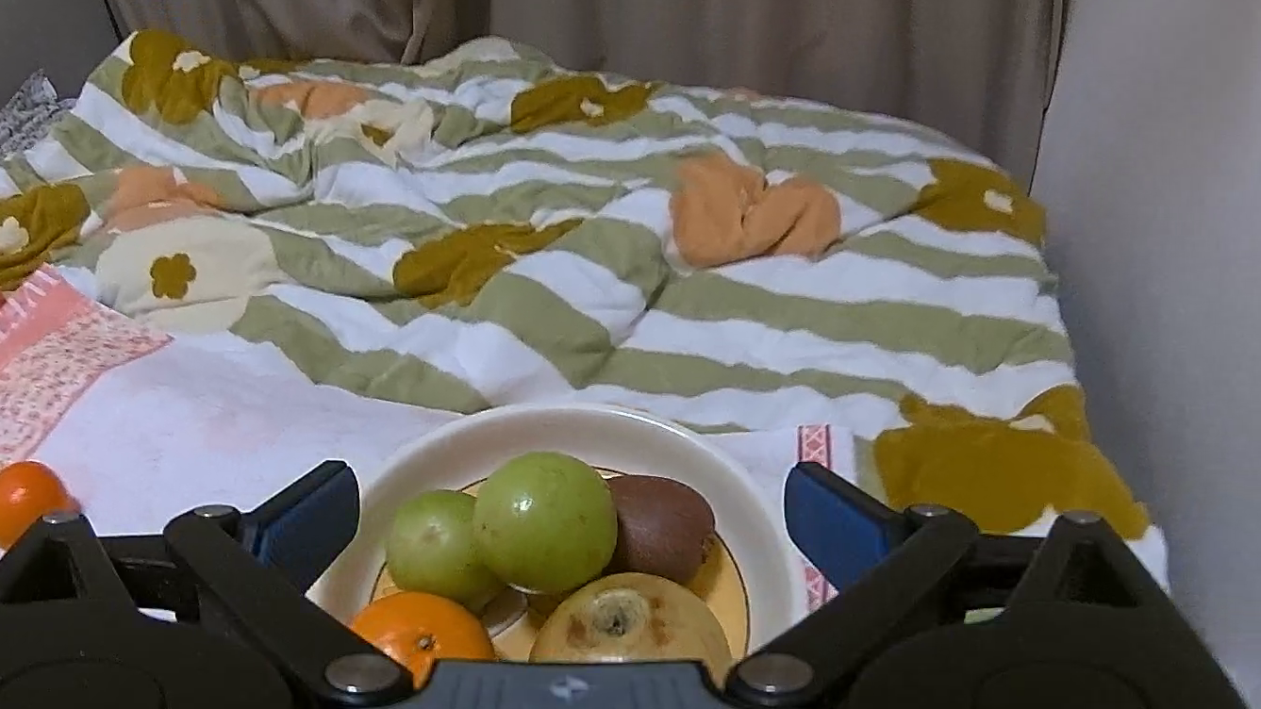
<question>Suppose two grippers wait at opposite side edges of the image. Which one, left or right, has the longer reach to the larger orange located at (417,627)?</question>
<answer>right</answer>
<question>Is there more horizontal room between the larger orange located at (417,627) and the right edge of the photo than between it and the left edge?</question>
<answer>yes</answer>
